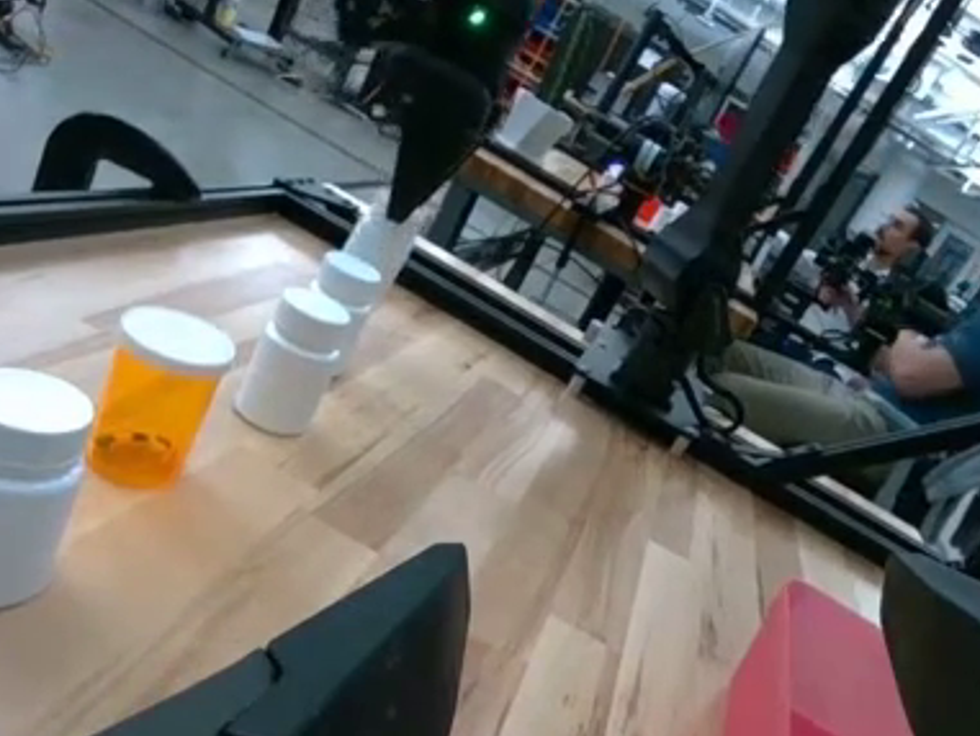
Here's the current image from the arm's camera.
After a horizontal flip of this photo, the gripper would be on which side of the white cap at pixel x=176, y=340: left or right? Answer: left
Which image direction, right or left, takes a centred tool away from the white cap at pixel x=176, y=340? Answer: right
